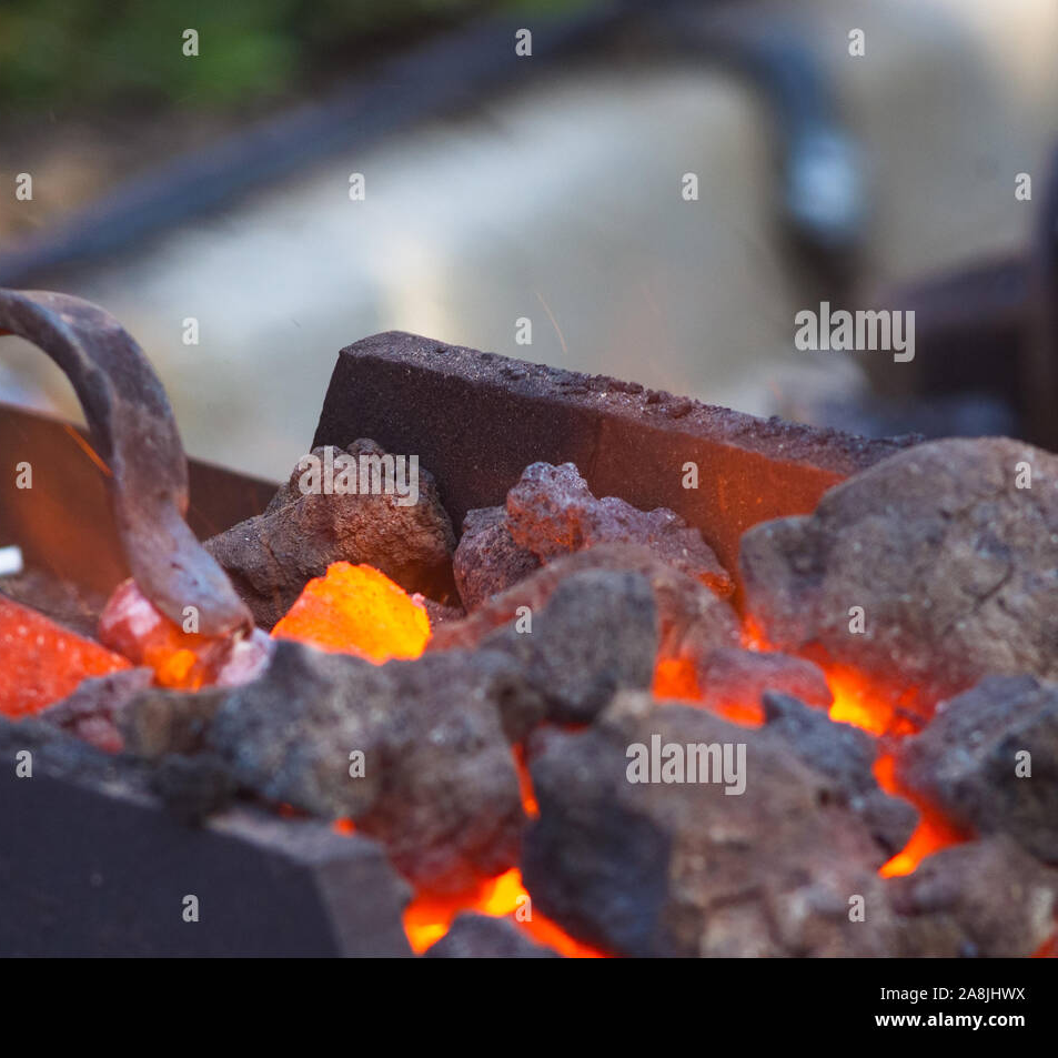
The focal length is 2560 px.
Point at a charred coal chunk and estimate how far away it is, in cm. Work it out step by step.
Location: (698, 845)
Endpoints: (536, 796), (883, 894)
Apparent size = sqrt((883 - 536)^2 + (894 - 796)^2) = 361 px
Actual size: about 6.4 cm
Distance from the camera = focal length * actual size / apparent size = 2560 * 6.4 / 361 = 45.4 cm
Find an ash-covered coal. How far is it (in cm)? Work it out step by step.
Location: (391, 753)
Endpoints: (223, 701), (517, 796)
Apparent size = sqrt((517 - 223)^2 + (796 - 701)^2) = 309 px
Actual size: about 5.6 cm
Distance from the camera = focal length * actual size / apparent size = 2560 * 5.6 / 309 = 46.4 cm
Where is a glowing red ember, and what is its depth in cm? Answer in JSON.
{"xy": [18, 658], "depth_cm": 52.8}
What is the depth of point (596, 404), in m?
0.593
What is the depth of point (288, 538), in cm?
62.2
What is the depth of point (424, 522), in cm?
61.7
